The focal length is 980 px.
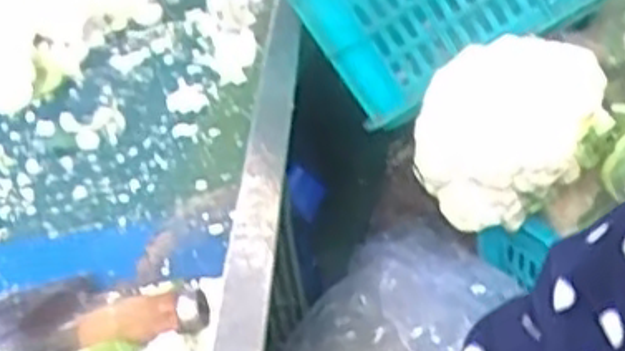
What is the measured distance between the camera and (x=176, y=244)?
781mm

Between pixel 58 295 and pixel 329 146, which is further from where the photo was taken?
pixel 329 146

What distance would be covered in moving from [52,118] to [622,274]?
2.672 ft

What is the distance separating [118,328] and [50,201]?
26.2cm

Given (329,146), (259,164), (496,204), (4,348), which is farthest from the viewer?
(329,146)

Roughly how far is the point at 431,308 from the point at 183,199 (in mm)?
232

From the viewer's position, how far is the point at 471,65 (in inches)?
35.76

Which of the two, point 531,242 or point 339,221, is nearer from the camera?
point 531,242

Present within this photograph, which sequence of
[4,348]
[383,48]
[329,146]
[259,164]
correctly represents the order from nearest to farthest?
[4,348], [259,164], [383,48], [329,146]

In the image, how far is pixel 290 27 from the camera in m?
1.071

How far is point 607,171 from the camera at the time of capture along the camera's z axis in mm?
882

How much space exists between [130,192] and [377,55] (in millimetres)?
318

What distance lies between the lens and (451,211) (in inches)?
36.02

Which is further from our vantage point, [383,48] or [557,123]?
[383,48]

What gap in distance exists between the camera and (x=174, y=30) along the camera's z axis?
1246mm

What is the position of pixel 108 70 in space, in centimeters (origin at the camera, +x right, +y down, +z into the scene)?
(-23.5, -12.2, 113.6)

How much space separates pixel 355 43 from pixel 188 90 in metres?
0.181

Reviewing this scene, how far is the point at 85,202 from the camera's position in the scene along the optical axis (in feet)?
2.854

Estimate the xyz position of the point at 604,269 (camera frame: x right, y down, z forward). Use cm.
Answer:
(8.3, 2.7, 28.1)

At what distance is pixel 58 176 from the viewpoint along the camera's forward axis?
3.075ft

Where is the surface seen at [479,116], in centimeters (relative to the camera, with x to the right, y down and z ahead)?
(14.9, -5.2, 87.3)

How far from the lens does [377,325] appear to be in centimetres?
93.8

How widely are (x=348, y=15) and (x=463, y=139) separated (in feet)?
0.727
